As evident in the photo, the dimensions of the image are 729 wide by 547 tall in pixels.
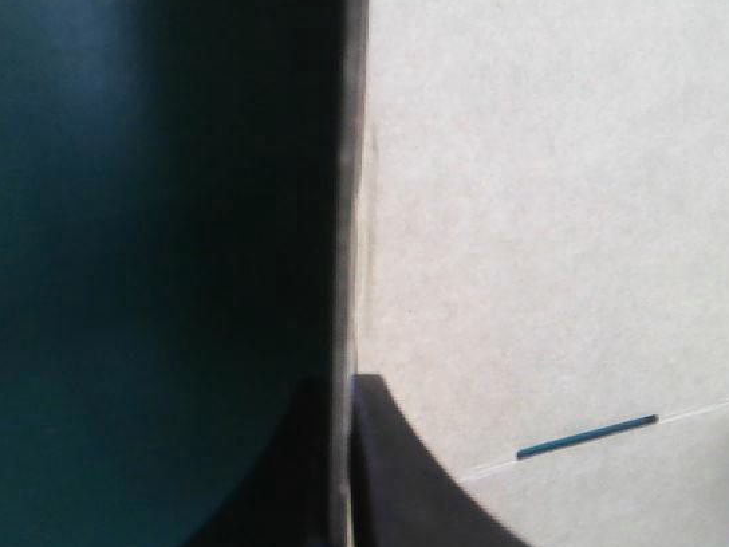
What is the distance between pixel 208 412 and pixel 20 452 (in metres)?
0.04

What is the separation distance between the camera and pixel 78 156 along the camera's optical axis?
0.422 ft

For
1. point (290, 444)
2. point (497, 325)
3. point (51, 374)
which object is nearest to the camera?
point (290, 444)

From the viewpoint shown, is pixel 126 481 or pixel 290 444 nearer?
pixel 290 444

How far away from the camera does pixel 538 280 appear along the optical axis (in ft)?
0.65

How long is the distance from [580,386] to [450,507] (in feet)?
0.51

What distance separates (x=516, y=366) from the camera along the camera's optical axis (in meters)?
0.20

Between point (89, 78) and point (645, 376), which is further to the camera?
point (645, 376)

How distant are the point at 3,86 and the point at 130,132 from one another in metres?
0.02

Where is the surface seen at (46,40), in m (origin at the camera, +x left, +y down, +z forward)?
(0.059, -0.043, 0.120)

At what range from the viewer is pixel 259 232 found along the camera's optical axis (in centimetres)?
14.9

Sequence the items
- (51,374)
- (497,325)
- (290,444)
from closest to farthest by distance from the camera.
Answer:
(290,444) < (51,374) < (497,325)

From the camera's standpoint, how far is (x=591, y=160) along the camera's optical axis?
7.44 inches

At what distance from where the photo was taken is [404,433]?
0.312 ft

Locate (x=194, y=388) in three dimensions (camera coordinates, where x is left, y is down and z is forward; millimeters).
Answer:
(40, 27, 156)

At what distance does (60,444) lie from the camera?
0.488ft

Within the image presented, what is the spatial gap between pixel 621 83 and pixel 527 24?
0.119 ft

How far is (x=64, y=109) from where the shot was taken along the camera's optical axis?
125 millimetres

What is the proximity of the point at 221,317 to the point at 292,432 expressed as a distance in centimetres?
6.2

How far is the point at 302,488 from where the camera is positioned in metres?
0.08

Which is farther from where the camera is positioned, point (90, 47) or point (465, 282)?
point (465, 282)

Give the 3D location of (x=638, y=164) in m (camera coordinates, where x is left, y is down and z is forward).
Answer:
(-0.079, -0.032, 0.197)
